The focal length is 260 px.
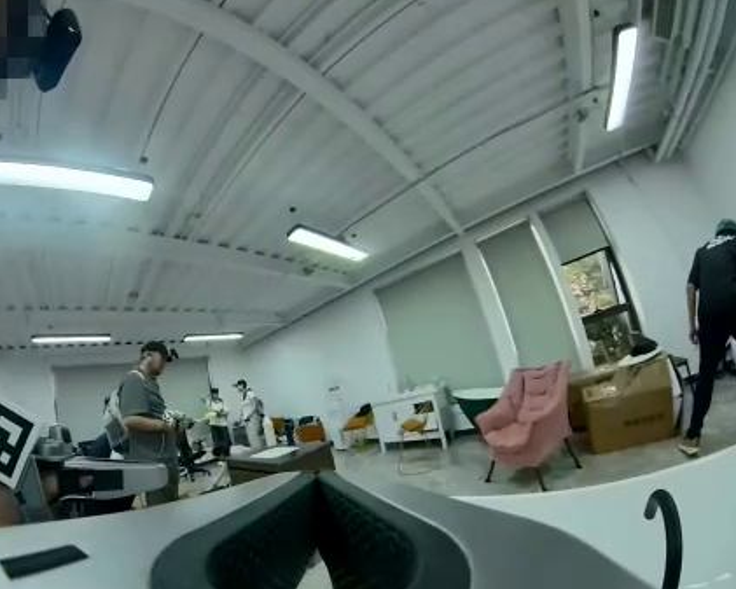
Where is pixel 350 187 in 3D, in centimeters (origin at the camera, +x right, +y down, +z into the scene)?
(-15.0, -105.4, 258.5)

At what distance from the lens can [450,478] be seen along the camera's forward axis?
7.094 ft

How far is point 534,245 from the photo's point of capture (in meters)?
3.481

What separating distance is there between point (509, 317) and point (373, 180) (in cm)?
250.5

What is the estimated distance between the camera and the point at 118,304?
9.044 feet

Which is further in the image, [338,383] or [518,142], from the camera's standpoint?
[338,383]

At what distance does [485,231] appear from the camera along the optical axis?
12.292 ft

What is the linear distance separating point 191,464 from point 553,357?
6070 mm

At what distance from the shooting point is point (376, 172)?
98.10 inches

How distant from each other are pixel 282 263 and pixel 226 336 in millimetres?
2129

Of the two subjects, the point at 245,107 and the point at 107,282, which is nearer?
the point at 245,107

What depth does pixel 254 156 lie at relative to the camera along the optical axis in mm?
1840

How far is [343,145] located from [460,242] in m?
2.450

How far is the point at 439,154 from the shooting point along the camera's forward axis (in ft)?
8.124

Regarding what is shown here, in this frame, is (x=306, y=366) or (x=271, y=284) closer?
(x=271, y=284)

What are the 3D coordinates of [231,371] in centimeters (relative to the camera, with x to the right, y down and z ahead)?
(-263.1, 145.3, 451.5)

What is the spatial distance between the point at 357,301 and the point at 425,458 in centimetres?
279.3

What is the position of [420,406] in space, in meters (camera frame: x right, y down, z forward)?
(0.741, 1.469, 3.353)

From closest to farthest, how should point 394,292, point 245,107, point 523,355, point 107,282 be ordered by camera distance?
point 245,107 < point 107,282 < point 523,355 < point 394,292

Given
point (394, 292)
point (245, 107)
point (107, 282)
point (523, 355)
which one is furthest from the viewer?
point (394, 292)

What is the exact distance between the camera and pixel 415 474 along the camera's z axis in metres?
2.462

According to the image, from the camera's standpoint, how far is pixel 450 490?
6.315 feet

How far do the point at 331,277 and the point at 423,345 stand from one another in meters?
1.793
